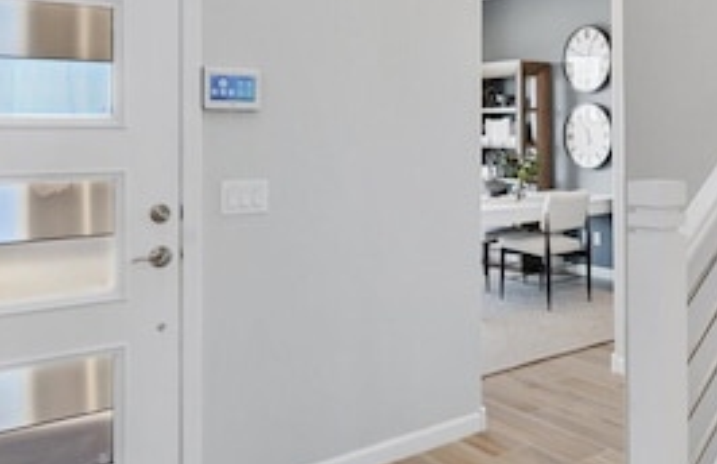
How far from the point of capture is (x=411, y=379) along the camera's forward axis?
318cm

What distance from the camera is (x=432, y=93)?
10.2 ft

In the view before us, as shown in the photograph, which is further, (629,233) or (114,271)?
(114,271)

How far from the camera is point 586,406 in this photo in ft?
11.8

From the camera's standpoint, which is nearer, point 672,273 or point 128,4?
point 672,273

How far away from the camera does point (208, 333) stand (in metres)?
2.74

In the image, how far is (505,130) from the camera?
788 centimetres

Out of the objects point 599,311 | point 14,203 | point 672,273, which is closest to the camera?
point 672,273

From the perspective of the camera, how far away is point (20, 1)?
2.37 meters

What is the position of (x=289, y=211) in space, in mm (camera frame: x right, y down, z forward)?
(-222, -87, 2850)

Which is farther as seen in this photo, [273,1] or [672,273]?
[273,1]

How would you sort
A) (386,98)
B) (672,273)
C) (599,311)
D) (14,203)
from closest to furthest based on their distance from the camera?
1. (672,273)
2. (14,203)
3. (386,98)
4. (599,311)

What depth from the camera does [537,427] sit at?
338cm

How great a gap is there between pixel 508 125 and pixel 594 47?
1.41 metres

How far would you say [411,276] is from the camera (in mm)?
3145

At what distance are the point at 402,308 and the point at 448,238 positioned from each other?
1.17ft

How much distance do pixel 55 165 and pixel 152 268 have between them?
431mm

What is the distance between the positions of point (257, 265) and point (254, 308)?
150 mm

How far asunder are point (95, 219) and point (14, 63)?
513mm

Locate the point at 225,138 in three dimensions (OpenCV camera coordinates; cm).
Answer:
(-43, -33, 269)

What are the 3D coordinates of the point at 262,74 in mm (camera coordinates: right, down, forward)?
(-315, -566, 2728)

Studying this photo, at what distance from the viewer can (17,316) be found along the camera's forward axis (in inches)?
96.9

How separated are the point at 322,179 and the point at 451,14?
90cm
